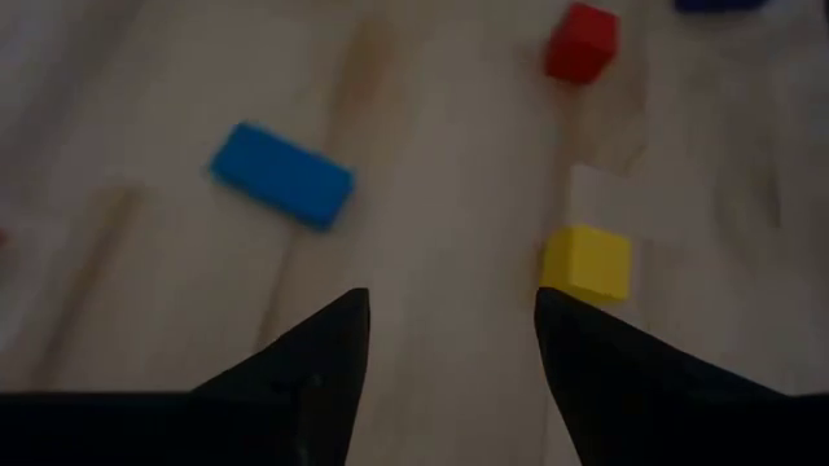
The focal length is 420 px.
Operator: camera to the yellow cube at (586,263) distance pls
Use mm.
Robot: Roughly 191 millimeters.
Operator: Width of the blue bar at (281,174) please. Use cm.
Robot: Roughly 3.2 centimeters.
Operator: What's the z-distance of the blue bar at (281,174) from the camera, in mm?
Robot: Roughly 194 millimeters.
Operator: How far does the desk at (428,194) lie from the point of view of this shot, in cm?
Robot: Roughly 22.2 centimeters.
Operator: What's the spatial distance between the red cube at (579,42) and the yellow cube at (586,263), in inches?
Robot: Roughly 5.1 inches.
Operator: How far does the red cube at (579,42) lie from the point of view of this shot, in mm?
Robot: Roughly 233 millimeters.
